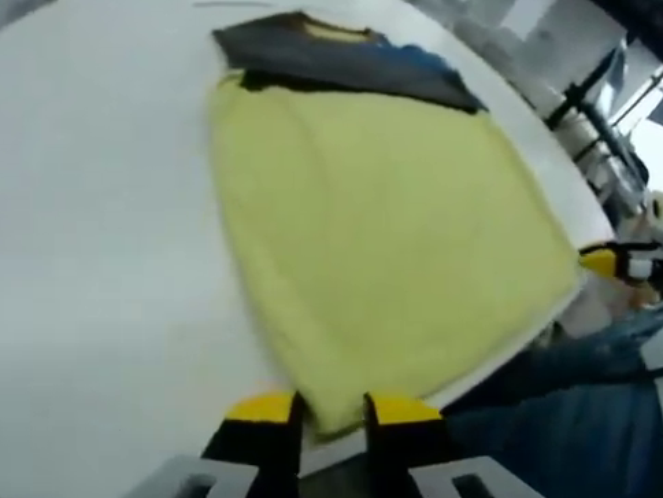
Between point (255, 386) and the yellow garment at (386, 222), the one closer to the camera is point (255, 386).
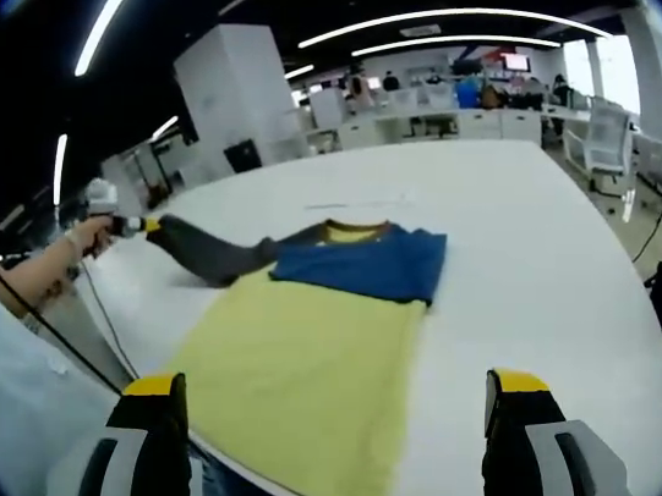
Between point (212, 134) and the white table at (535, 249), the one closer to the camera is the white table at (535, 249).
